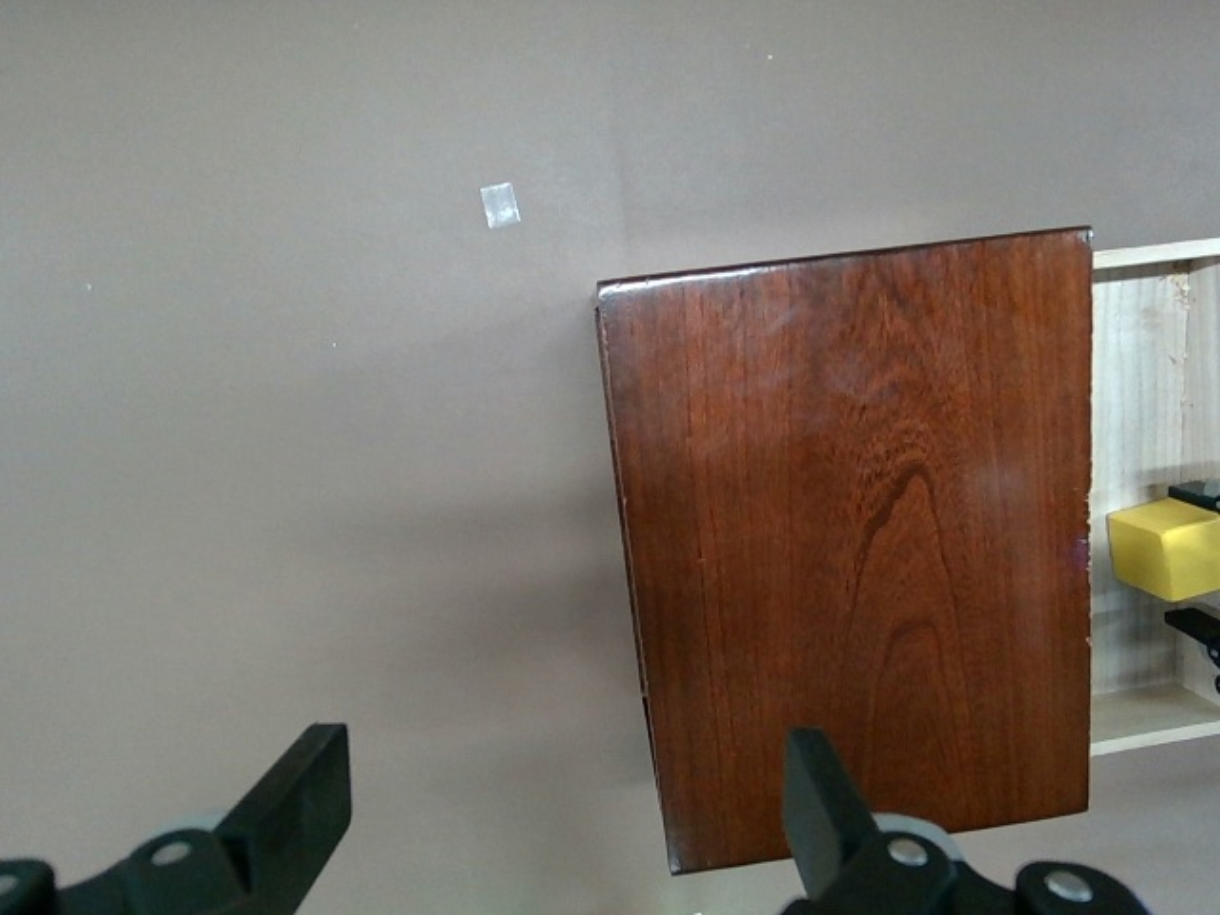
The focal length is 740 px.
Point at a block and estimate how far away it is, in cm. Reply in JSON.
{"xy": [1165, 546], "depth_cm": 46.2}
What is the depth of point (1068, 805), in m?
0.44
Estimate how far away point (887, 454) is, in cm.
39.3
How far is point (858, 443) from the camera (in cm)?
39.1
